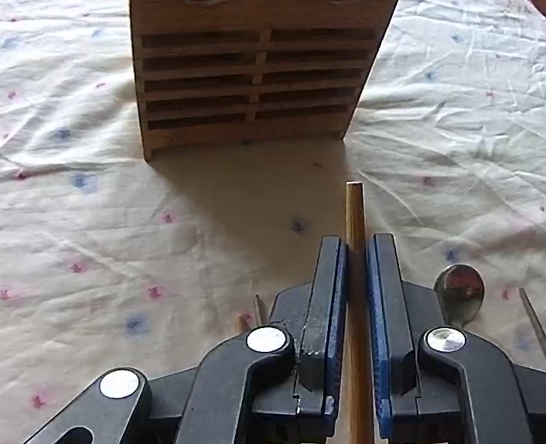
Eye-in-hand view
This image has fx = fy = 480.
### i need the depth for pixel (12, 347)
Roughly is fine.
22 centimeters.

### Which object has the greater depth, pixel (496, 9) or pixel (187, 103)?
Pixel (496, 9).

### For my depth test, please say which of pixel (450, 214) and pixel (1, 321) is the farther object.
Pixel (450, 214).

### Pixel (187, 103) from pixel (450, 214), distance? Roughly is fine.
19 centimeters.

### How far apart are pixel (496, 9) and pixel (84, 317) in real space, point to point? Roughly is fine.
53 centimeters.

